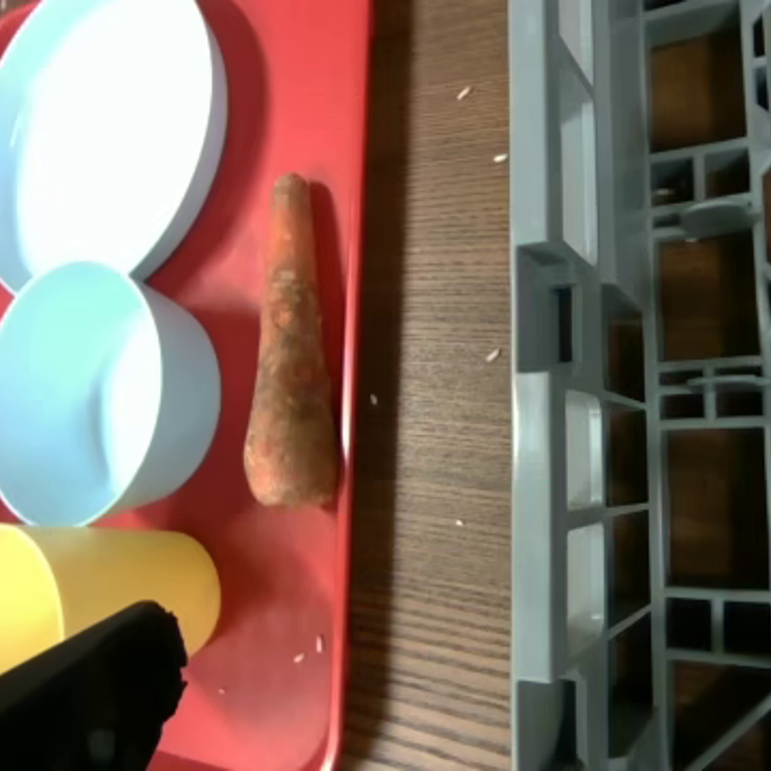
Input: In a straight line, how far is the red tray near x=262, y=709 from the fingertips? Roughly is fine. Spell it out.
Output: twenty-four centimetres
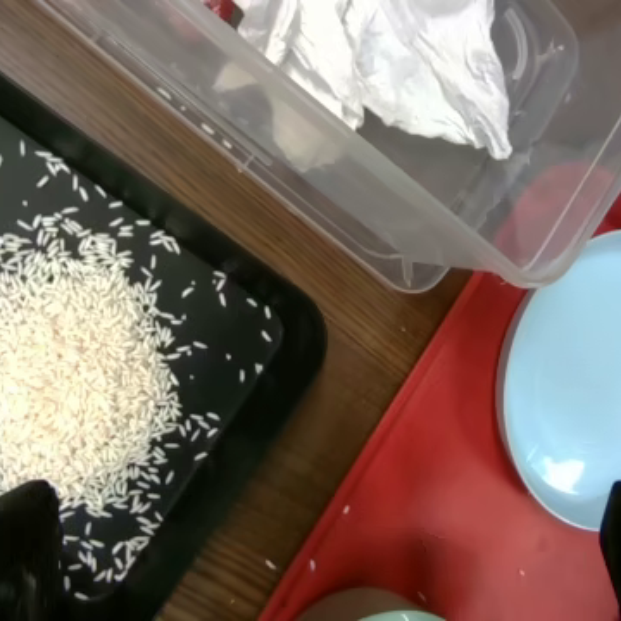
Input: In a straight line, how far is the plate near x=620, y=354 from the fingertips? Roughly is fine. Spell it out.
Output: thirty-two centimetres
